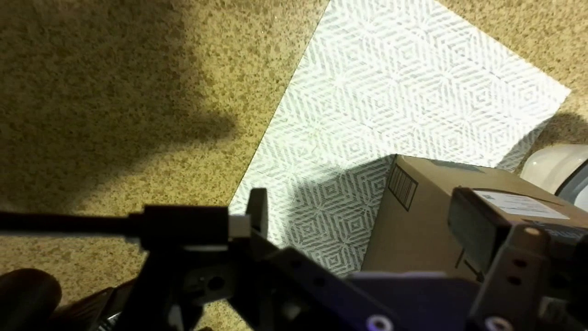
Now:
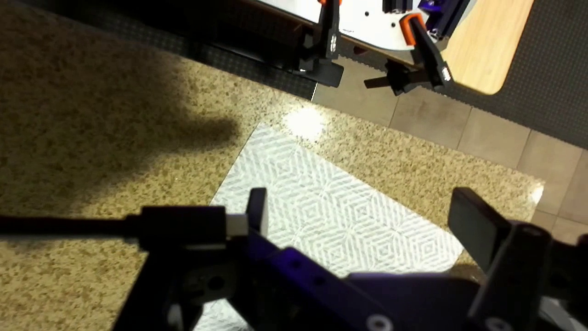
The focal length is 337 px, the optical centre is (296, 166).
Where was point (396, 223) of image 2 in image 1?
[494, 67]
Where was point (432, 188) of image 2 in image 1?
[538, 25]
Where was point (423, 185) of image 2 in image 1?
[528, 21]
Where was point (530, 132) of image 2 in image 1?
out of view
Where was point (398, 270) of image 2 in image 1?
[494, 119]
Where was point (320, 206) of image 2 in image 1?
[416, 47]
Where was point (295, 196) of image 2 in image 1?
[391, 36]
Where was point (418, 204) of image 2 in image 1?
[520, 44]
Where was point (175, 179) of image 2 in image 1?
[274, 18]
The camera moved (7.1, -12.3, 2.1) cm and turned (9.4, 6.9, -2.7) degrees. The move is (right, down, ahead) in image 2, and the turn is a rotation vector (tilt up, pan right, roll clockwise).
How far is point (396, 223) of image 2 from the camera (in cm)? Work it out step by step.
Match in image 1: (494, 67)
Lens distortion: small
Without the rotation = (494, 67) rotated by (-9.4, -6.9, 2.7) degrees = (441, 136)
Shift in y = 136 - 223 = -87 px
Pixels from centre = 136 - 166 = -30 px
Depth = (focal length * move down - pixels from centre * move ahead) / shift = (337 * (-12.3) - (-30) * 2.1) / (-87) = (-4145.1 - (-63)) / (-87) = -4082.1 / (-87) = 46.9 cm
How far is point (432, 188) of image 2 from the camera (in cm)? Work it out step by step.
Match in image 1: (538, 25)
Lens distortion: small
Without the rotation = (538, 25) rotated by (-9.4, -6.9, 2.7) degrees = (476, 103)
Shift in y = 103 - 188 = -85 px
Pixels from centre = 103 - 166 = -63 px
Depth = (focal length * move down - pixels from centre * move ahead) / shift = (337 * (-12.3) - (-63) * 2.1) / (-85) = (-4145.1 - (-132.3)) / (-85) = -4012.8 / (-85) = 47.2 cm
